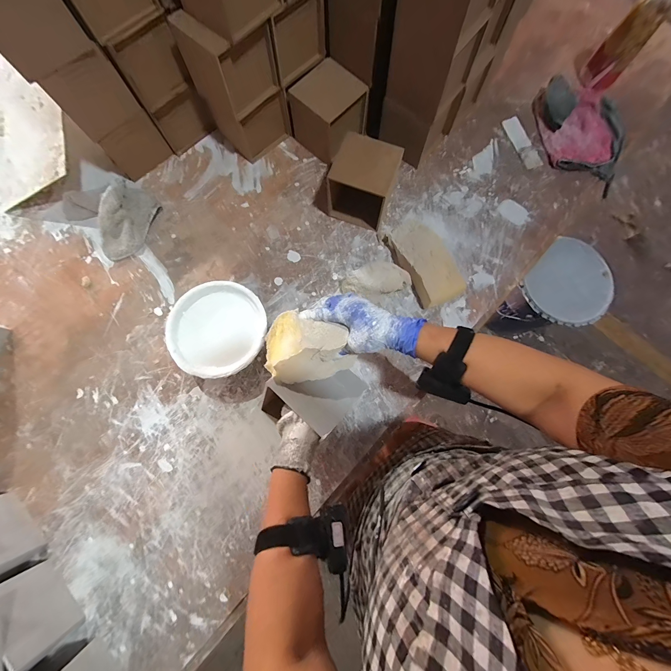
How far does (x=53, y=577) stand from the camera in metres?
0.487

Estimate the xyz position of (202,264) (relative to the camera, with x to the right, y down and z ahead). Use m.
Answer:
(-0.275, -0.147, 0.620)

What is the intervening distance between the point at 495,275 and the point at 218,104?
0.628 m

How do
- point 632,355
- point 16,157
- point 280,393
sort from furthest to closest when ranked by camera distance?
1. point 632,355
2. point 16,157
3. point 280,393

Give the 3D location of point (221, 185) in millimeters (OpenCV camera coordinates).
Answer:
(-250, -330, 656)

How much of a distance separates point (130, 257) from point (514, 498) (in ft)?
2.429

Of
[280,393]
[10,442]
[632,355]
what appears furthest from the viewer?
[632,355]

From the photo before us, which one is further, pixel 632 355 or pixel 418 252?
pixel 632 355

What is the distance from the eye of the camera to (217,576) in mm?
493

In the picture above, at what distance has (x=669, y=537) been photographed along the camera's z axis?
0.157 m

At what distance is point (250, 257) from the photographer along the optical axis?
2.043 feet

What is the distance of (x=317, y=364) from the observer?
42.2 cm

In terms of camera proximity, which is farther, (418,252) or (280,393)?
(418,252)

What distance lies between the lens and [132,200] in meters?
0.630

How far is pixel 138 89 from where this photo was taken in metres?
0.524

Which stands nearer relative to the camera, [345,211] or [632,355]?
[345,211]

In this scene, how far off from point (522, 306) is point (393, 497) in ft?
2.924

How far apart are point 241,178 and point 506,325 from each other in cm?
113.0

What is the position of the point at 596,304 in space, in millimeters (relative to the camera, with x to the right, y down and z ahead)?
(837, -99, 959)

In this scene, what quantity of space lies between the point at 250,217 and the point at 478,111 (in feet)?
1.917

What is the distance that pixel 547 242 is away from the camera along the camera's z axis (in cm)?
61.5

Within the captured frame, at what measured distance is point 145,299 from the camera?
60.3 cm

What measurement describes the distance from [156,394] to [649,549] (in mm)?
643
